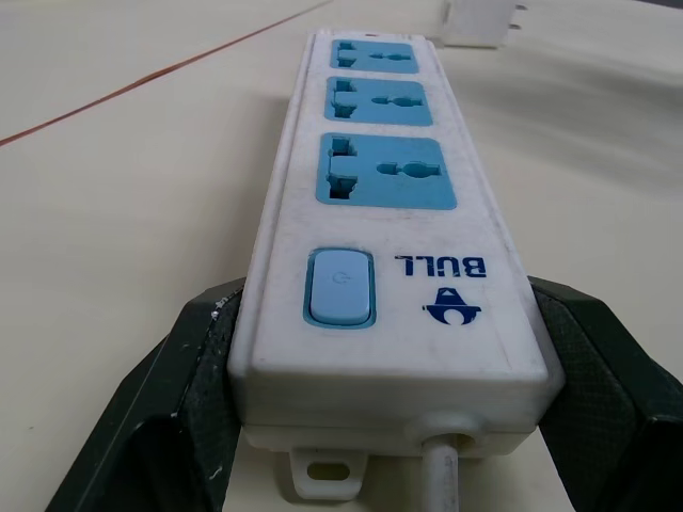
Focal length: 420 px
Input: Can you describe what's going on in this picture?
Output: A white power strip with blue sockets and a blue switch lies on a pale surface, between the two dark jaws of a gripper. A thin reddish-brown line runs across the surface at the upper left, and part of another white object is visible near the top right.
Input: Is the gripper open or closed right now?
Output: Open, with its jaws apart
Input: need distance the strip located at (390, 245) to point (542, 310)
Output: About 1.2 inches
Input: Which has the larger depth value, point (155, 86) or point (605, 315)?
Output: Point (155, 86)
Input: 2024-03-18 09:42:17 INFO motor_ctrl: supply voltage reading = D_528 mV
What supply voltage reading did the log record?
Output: D_528 mV
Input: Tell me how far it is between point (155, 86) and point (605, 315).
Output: About 8.6 inches
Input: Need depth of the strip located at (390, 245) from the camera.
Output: About 3.4 inches
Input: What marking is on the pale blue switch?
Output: It has a small power symbol on it.
